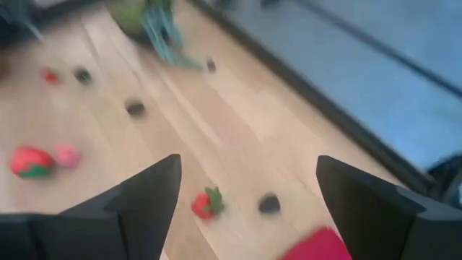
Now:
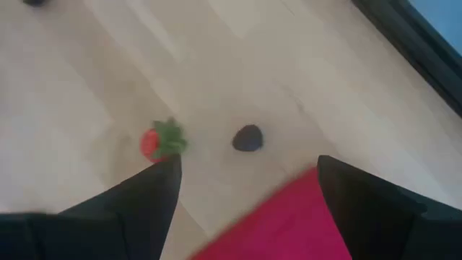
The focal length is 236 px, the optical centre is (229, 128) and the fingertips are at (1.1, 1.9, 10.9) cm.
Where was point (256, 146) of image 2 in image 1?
[276, 209]
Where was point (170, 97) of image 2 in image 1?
[215, 172]
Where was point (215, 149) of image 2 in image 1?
[245, 210]
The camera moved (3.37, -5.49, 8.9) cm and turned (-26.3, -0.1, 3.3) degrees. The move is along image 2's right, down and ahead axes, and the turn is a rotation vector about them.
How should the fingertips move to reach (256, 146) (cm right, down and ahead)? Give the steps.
In image 1: (276, 209)
Lens distortion: small
With the camera's turn undone = (276, 209) rotated by (26.3, 0.1, -3.3) degrees = (276, 95)
Shift in y = 95 - 146 = -51 px
Pixels from centre = 95 - 128 = -33 px
Depth = (focal length · move down - pixels from centre · move ahead) / shift = (236 · (-5.49) - (-33) · 8.9) / (-51) = (-1295.64 - (-293.7)) / (-51) = -1001.94 / (-51) = 19.6 cm
Right of the camera = (x - centre x) · depth / focal length = (256 - 229) · 19.6 / 236 = 2.2 cm
Down from the camera = (y - centre y) · depth / focal length = (146 - 128) · 19.6 / 236 = 1.5 cm
Offset = (right, down, depth) - fingertips = (2.2, 1.5, 19.6) - (1.1, 1.9, 10.9) = (1.1, -0.4, 8.7) cm
Would closing now pinch that exact spot? no
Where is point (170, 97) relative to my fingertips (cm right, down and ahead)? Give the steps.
In image 1: (215, 172)
Lens distortion: small
With the camera's turn undone = (215, 172) rotated by (26.3, 0.1, -3.3) degrees = (215, 62)
Shift in x = 215 - 170 = 45 px
Pixels from centre = 215 - 229 = -14 px
Depth = (focal length · move right - pixels from centre · move ahead) / shift = (236 · 3.37 - (-14) · 8.9) / 45 = (795.32 - (-124.6)) / 45 = 919.92 / 45 = 20.4 cm
Right of the camera = (x - centre x) · depth / focal length = (170 - 229) · 20.4 / 236 = -5.1 cm
Down from the camera = (y - centre y) · depth / focal length = (97 - 128) · 20.4 / 236 = -2.7 cm
Offset = (right, down, depth) - fingertips = (-5.1, -2.7, 20.4) - (1.1, 1.9, 10.9) = (-6.2, -4.6, 9.5) cm
Would closing now pinch that exact spot? no
